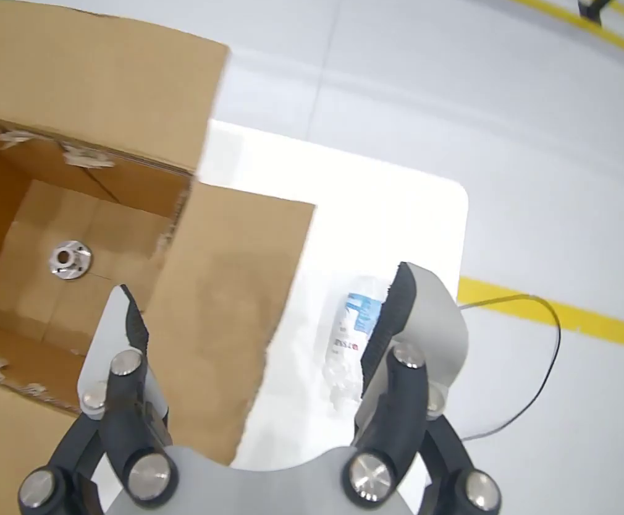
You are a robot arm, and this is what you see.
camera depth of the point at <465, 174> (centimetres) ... 126
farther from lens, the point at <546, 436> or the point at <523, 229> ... point at <523, 229>
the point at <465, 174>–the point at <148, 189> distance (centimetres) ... 126
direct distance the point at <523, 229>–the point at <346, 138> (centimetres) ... 78
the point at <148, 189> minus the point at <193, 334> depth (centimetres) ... 9
